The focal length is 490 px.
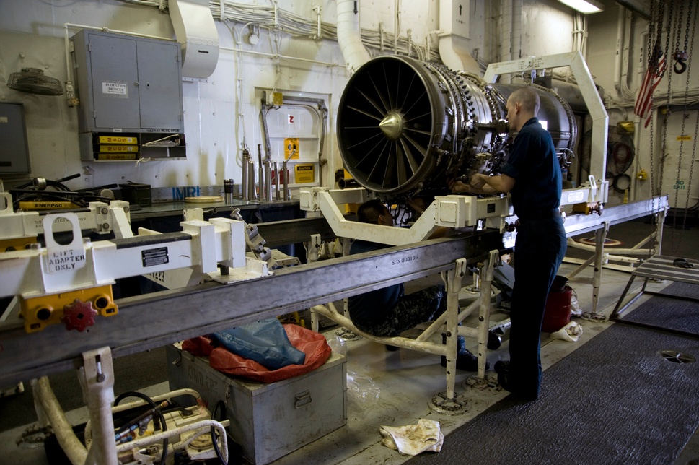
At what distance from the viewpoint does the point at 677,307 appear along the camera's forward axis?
4.02m

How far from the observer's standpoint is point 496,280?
3.85 meters

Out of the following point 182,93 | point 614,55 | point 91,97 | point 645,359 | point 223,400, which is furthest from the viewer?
point 614,55

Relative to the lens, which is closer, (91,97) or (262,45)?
(91,97)

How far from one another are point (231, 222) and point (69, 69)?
10.9 feet

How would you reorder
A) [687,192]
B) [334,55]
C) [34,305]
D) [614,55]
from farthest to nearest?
[614,55]
[687,192]
[334,55]
[34,305]

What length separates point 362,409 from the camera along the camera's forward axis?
8.14 ft

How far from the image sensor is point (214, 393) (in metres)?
2.17

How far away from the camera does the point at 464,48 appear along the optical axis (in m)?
6.61

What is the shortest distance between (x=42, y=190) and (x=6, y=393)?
3.67 feet

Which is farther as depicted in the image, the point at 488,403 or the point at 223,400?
the point at 488,403

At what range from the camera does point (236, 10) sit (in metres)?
4.71

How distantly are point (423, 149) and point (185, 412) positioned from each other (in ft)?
5.39

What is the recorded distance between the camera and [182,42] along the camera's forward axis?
4209mm

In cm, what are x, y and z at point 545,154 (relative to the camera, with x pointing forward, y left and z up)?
(237, -96, 38)

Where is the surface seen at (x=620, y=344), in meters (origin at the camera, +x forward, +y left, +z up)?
(3.26, -1.83, -0.76)

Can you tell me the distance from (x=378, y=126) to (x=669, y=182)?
773cm

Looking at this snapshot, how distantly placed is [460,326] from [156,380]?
1.78 meters

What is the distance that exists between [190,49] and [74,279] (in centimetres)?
346

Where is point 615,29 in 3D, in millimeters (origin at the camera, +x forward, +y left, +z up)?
(8705, -4786, 3651)

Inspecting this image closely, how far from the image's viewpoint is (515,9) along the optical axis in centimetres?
733

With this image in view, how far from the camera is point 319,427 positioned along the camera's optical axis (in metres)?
2.20

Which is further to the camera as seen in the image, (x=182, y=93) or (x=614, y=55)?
(x=614, y=55)
